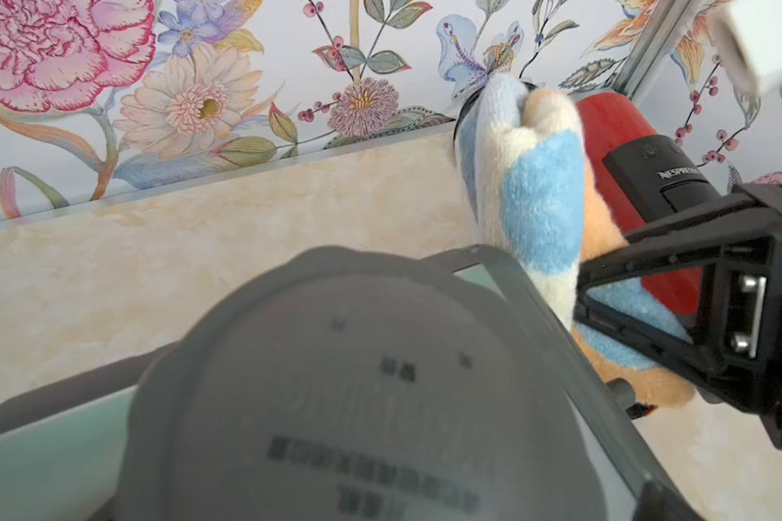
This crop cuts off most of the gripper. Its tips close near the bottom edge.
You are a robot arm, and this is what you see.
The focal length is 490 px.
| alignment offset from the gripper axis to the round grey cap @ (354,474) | 1 cm left, 4 cm up |
